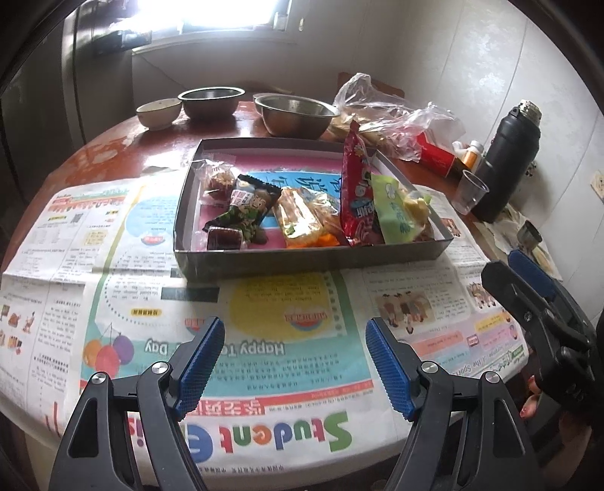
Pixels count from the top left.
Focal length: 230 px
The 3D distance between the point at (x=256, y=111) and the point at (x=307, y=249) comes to 543 mm.
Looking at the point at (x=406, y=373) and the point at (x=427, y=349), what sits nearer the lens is the point at (x=406, y=373).
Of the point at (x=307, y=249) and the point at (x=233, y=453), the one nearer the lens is the point at (x=233, y=453).
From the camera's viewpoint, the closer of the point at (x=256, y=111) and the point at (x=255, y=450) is the point at (x=255, y=450).
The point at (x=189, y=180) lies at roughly 235 mm from the camera.
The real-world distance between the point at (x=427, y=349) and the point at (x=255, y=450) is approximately 174 mm.
